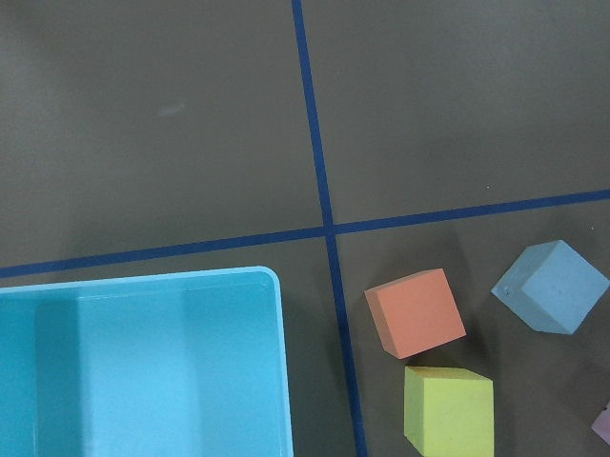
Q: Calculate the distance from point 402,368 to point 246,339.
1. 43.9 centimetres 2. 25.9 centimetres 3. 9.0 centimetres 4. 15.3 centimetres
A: 4
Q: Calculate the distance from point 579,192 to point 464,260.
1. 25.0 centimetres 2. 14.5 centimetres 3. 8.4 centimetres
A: 2
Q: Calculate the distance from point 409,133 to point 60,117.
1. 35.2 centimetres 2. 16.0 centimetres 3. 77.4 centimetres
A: 1
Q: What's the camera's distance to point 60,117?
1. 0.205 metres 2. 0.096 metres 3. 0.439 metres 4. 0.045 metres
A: 3
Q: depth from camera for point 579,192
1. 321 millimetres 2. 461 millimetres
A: 2
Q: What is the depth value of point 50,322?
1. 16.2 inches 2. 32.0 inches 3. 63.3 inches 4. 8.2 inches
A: 1
